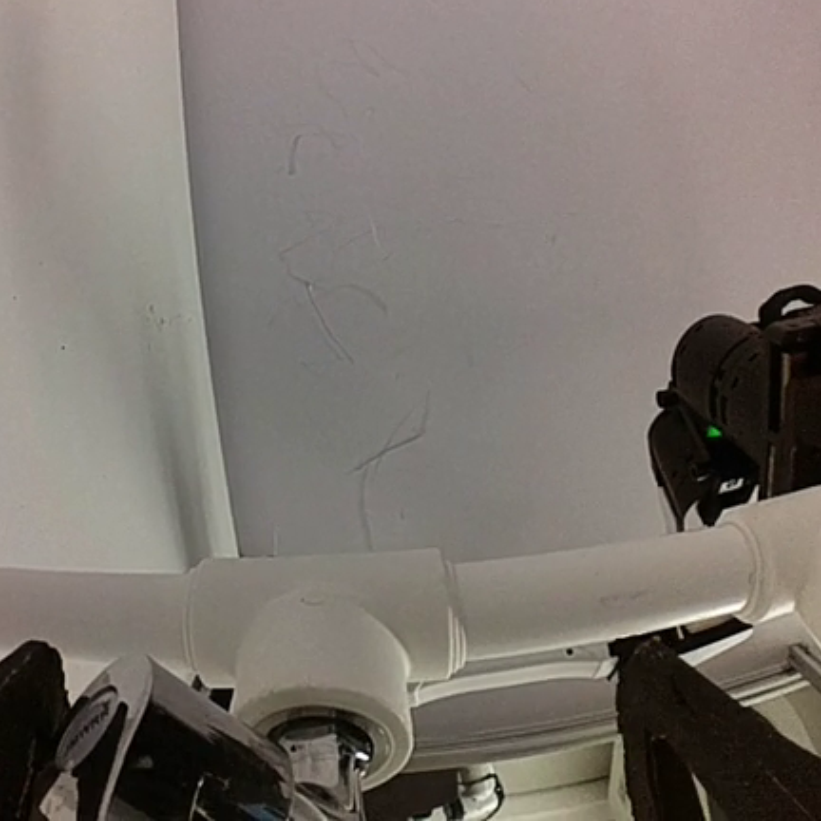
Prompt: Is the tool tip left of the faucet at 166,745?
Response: No

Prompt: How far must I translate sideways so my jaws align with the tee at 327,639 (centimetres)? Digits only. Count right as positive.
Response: -0.4

